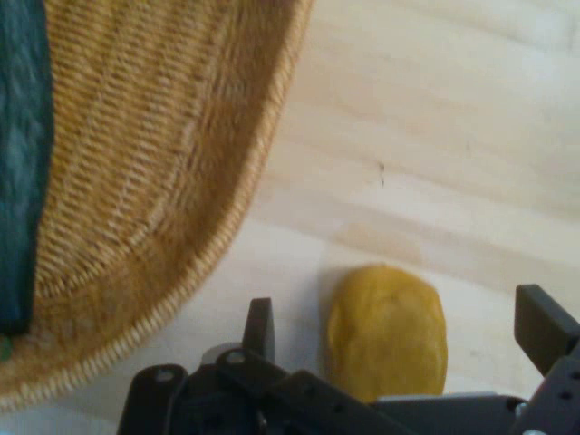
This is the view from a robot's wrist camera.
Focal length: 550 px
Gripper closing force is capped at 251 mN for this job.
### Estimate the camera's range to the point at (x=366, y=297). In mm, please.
250 mm

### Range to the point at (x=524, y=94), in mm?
309 mm

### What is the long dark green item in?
It is in the woven basket.

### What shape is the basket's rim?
The visible part of the rim is curved.

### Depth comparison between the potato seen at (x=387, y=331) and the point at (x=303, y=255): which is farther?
the point at (x=303, y=255)

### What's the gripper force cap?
251 mN

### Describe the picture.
A black gripper is positioned around a yellowish-brown lump on a pale wooden surface, beside a woven basket holding a long dark green item.

